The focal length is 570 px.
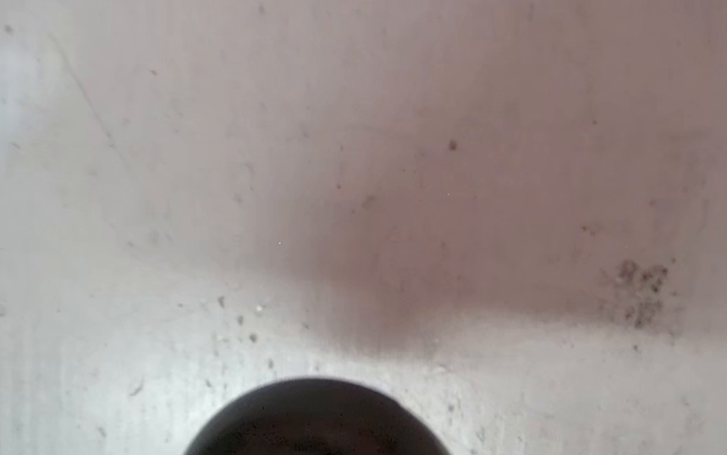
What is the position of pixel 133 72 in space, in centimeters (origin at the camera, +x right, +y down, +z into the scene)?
(-5.4, -3.4, 12.8)

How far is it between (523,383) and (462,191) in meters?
0.044

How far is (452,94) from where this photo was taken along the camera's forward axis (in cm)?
12.3

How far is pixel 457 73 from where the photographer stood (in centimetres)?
12.2

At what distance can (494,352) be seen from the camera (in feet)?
0.441

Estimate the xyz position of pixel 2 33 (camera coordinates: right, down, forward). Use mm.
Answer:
(-86, -43, 129)

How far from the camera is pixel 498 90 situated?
122mm

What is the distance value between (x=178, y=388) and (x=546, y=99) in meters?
0.109

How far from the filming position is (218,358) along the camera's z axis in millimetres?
142

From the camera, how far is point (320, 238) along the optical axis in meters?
0.132

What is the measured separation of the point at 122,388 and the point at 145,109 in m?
0.067

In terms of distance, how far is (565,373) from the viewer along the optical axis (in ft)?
0.439

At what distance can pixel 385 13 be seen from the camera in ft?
0.395

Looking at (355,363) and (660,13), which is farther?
(355,363)

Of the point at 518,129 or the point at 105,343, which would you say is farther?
the point at 105,343

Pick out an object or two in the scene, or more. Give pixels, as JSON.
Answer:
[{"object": "glossy black case", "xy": [320, 440]}]

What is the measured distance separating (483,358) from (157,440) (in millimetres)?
85
